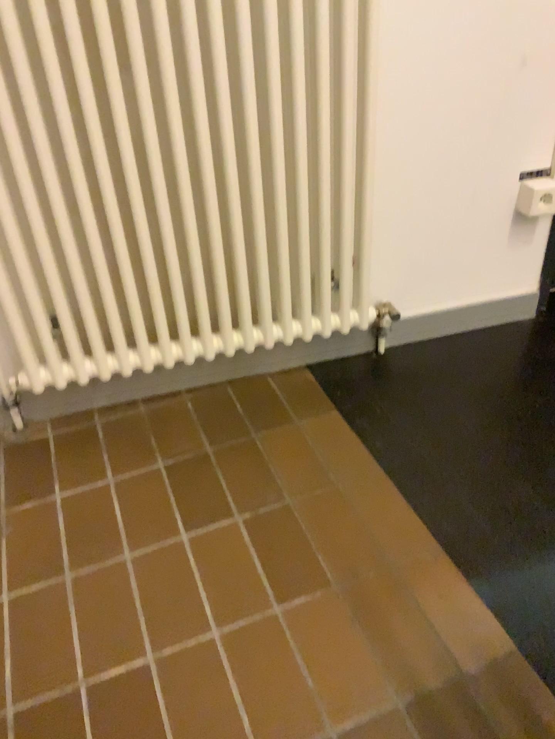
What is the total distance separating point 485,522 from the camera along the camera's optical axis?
111 centimetres

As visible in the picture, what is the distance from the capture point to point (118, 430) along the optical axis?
1405 mm

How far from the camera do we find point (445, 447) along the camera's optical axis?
4.25 feet

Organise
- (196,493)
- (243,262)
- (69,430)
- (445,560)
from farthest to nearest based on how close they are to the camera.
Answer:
(69,430) > (243,262) > (196,493) > (445,560)

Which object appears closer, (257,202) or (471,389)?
(257,202)

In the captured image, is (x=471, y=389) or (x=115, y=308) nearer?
(x=115, y=308)

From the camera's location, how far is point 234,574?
106 centimetres

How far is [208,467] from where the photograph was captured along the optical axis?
1.26 meters

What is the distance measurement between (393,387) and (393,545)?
18.2 inches

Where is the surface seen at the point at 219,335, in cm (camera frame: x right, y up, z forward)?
(-13, 6, 138)

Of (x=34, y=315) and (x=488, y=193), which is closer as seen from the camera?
(x=34, y=315)

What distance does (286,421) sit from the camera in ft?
4.44

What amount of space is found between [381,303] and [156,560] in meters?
0.80

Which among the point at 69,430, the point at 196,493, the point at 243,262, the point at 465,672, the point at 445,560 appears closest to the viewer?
the point at 465,672

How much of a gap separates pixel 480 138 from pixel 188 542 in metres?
1.05

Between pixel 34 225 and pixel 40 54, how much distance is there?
29 centimetres

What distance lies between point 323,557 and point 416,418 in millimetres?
414

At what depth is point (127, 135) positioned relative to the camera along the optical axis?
1098mm

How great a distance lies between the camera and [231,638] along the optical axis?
3.15 ft

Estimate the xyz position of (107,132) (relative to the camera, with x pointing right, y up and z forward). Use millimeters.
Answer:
(-297, 401, 1086)

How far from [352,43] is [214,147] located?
30cm

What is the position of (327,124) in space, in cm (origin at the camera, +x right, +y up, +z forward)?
(9, 45, 116)

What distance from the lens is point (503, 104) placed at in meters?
1.34
